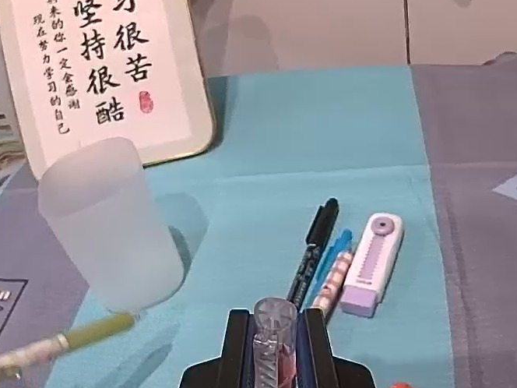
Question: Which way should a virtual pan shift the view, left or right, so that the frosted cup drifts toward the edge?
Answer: right

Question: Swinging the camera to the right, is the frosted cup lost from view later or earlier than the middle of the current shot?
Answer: earlier

